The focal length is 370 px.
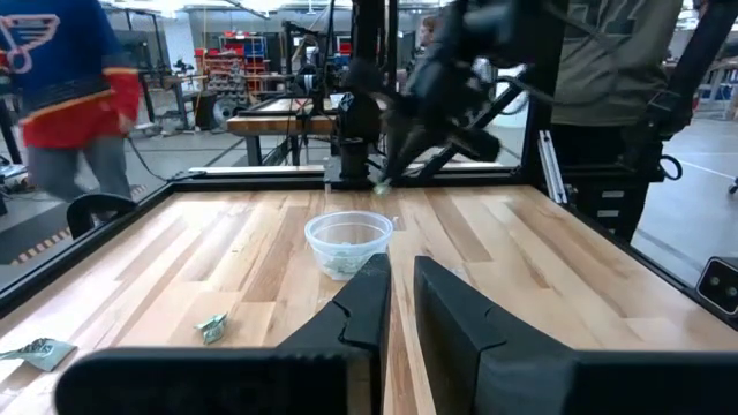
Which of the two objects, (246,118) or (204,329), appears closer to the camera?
(204,329)

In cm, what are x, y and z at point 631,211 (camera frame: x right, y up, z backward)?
(53.5, -0.1, -76.4)

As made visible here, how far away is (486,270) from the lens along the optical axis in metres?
0.466

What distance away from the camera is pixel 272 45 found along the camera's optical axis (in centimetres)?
387.9

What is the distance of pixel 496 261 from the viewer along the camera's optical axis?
48.7 cm

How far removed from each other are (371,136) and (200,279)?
40.1 centimetres

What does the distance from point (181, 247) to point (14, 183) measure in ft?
12.425

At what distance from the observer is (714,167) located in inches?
133.92

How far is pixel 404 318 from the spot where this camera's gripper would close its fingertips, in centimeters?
28.8

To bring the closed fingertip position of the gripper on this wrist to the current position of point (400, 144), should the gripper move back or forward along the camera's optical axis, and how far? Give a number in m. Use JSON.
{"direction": "forward", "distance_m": 0.293}

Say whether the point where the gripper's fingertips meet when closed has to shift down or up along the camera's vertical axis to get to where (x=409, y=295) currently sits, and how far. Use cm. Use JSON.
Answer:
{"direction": "down", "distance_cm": 7.6}

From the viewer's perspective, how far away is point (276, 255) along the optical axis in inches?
20.04

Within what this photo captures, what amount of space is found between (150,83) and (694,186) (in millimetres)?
5410

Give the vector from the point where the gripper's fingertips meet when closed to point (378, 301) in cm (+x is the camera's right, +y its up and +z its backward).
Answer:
(-0.9, 0.1, 3.4)

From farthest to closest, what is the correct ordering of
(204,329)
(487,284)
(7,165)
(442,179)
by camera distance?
(7,165), (442,179), (487,284), (204,329)

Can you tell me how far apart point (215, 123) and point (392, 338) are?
436.6 cm

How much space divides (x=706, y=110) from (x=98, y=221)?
5.466m

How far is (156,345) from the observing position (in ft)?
1.136

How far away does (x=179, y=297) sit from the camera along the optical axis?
416 millimetres

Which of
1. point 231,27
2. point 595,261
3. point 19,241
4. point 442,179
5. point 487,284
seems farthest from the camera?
point 231,27

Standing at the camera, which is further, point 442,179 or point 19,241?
point 19,241

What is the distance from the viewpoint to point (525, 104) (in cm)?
76.5

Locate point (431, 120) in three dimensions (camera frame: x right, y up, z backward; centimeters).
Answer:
(6.0, 9.1, -37.6)

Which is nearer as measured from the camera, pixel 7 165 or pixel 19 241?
pixel 19 241

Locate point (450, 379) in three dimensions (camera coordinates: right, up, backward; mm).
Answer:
(16, -34, -75)

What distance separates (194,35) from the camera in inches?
160.02

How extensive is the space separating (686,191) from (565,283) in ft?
10.776
